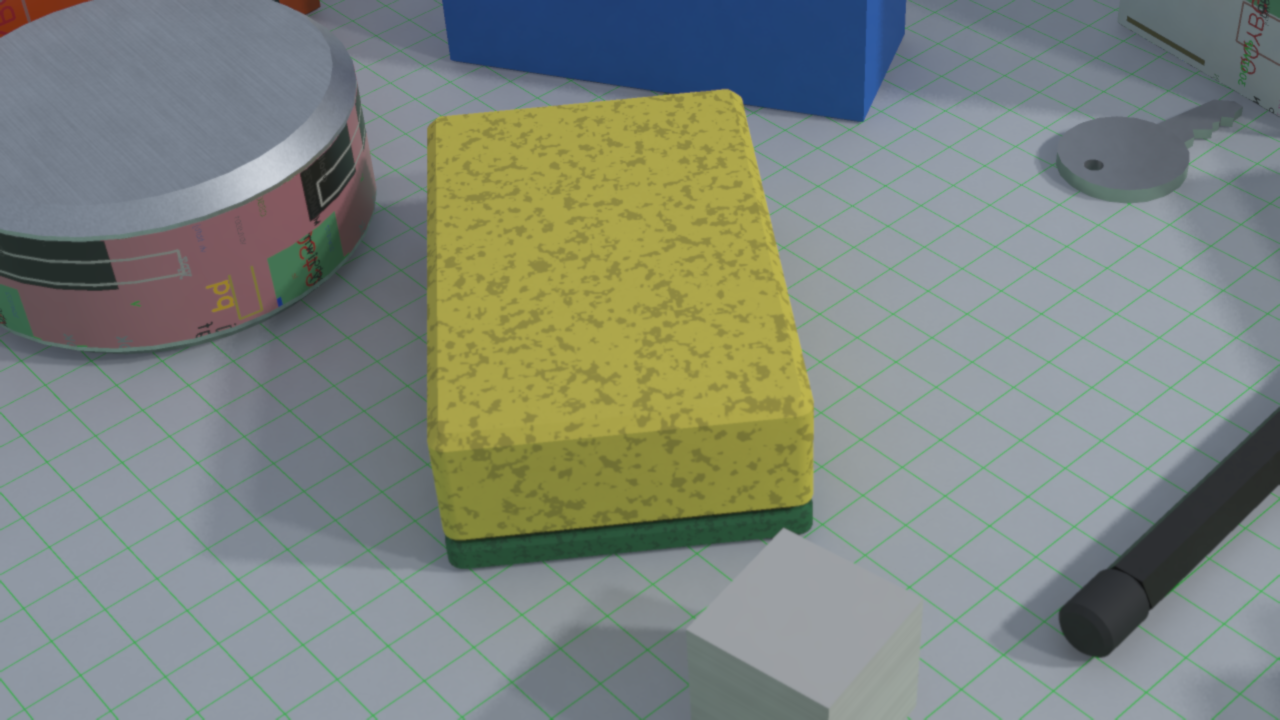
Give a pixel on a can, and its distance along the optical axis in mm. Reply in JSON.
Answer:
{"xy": [174, 171], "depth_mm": 336}

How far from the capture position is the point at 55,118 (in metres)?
0.352

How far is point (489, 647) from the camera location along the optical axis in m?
0.293

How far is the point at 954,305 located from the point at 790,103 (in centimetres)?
7.3

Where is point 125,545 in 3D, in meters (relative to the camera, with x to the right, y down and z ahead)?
(-0.087, 0.031, 0.314)

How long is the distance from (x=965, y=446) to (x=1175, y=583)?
0.047 meters

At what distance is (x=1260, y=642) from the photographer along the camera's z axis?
0.285 metres

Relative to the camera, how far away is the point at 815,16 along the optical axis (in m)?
0.385

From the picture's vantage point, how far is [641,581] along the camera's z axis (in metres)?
0.302

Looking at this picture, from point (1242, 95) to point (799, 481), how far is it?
16.3cm

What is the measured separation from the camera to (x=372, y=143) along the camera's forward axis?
40.3cm

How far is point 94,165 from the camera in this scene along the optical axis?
0.339m

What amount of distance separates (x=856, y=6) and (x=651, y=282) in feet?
0.325

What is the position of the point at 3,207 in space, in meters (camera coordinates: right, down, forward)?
(-0.114, -0.027, 0.333)

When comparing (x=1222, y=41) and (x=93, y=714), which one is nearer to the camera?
(x=93, y=714)

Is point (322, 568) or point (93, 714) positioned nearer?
point (93, 714)

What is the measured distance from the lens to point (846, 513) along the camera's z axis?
1.019 ft

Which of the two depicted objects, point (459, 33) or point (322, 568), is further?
point (459, 33)

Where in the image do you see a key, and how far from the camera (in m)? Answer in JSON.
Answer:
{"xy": [1137, 152], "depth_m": 0.379}
